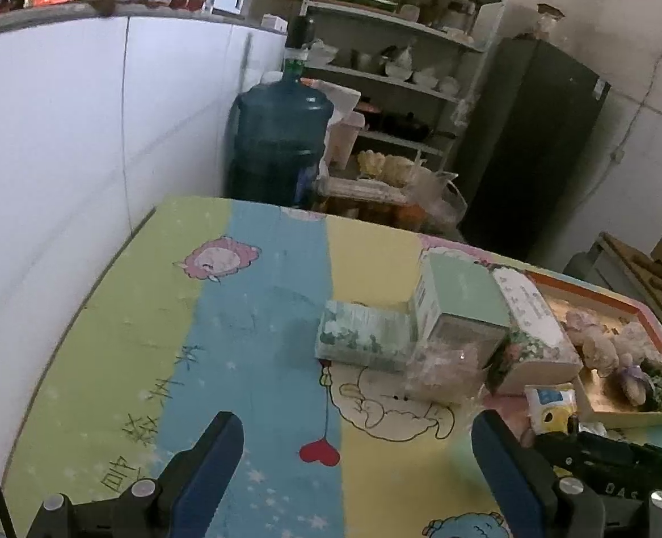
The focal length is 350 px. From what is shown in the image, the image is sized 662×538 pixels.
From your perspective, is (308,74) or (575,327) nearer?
(575,327)

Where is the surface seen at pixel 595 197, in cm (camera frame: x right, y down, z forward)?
(159.2, -51.1, 166.2)

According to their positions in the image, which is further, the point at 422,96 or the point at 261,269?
the point at 422,96

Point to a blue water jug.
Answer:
(279, 146)

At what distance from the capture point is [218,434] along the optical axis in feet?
0.304

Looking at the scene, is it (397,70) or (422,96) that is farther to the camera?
(422,96)

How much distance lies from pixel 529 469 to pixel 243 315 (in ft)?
0.876

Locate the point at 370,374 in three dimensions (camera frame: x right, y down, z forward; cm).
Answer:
(3.2, 8.5, 27.3)

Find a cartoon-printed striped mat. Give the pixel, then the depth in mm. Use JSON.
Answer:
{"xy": [262, 379], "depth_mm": 252}

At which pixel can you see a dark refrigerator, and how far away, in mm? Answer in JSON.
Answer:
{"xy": [528, 141], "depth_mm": 1633}

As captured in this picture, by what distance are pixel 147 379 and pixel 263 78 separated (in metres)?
1.137

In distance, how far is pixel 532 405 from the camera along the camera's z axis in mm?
228

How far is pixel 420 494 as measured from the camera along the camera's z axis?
19.5cm

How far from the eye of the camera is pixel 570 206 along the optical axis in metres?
1.863

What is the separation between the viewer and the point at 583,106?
1.425m

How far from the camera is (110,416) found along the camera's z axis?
0.651ft

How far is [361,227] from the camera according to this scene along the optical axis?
46.7 cm

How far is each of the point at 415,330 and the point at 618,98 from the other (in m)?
2.325

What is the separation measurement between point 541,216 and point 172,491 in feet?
7.639

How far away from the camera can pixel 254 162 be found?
92.5 cm
